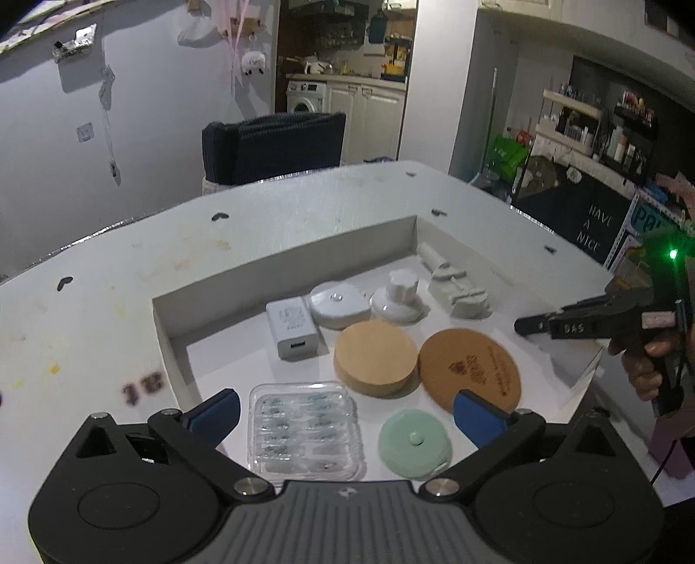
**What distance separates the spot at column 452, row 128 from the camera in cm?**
About 152.4 centimeters

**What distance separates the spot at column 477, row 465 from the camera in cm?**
About 6.7 centimeters

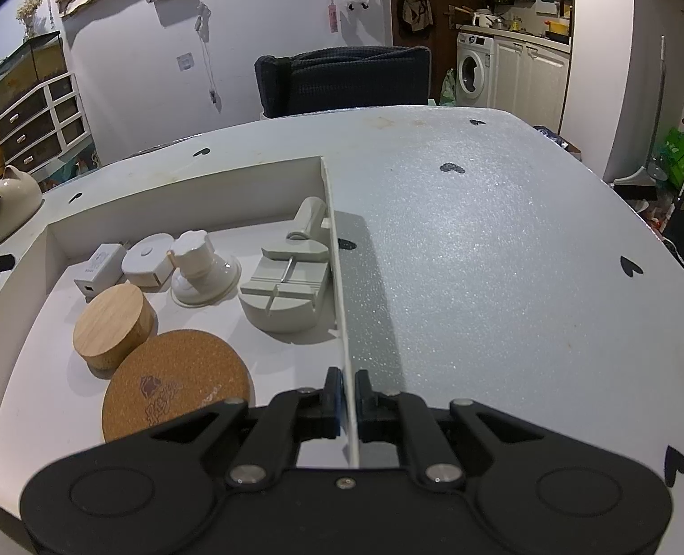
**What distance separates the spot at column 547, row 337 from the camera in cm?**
About 17.3 centimeters

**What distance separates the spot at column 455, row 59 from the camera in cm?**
About 247.0 centimeters

